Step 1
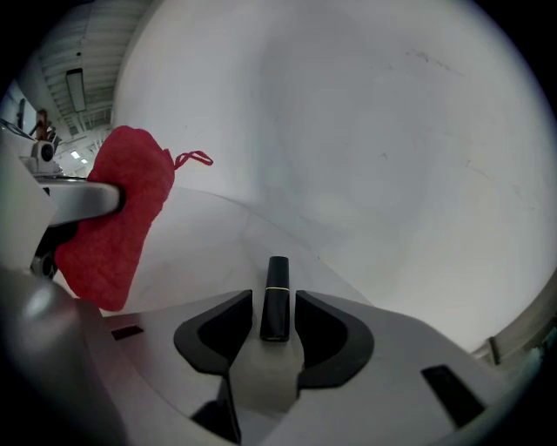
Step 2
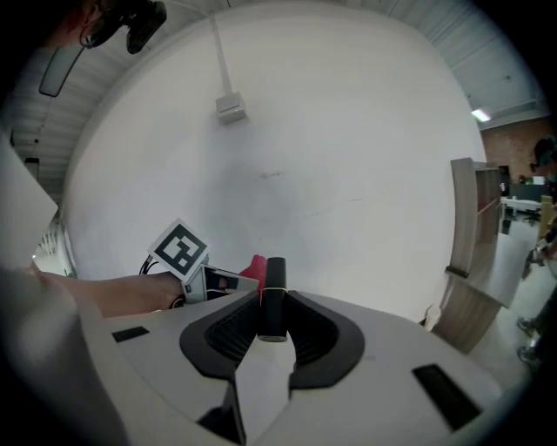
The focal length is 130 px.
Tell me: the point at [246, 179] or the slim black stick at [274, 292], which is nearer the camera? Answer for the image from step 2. The slim black stick at [274, 292]
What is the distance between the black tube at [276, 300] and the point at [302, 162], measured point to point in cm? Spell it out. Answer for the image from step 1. Twenty-two centimetres
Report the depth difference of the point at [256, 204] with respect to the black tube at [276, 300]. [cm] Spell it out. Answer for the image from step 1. Twenty-two centimetres
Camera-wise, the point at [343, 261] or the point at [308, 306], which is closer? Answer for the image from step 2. The point at [308, 306]
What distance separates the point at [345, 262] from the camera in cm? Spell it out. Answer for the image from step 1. Twenty-seven centimetres
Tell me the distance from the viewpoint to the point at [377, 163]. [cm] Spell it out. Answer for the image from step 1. Sixteen centimetres
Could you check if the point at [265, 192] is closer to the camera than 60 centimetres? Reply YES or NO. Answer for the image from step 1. YES
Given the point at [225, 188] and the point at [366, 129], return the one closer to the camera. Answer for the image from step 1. The point at [366, 129]
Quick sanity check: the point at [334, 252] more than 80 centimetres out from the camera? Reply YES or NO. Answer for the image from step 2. NO
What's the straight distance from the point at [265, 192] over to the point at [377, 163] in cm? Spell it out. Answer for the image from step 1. Twenty-two centimetres
